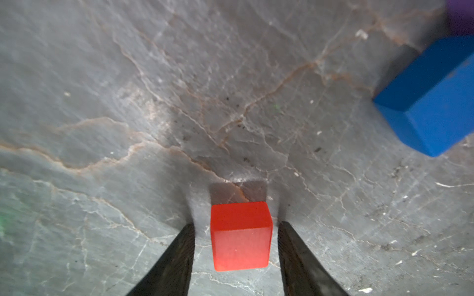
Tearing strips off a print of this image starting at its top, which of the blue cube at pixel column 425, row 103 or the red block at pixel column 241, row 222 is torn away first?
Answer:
The blue cube.
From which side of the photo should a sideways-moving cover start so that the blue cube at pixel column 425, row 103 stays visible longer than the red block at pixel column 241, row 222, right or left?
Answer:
Left.
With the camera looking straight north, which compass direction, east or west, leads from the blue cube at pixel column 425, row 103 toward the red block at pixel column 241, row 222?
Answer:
West.
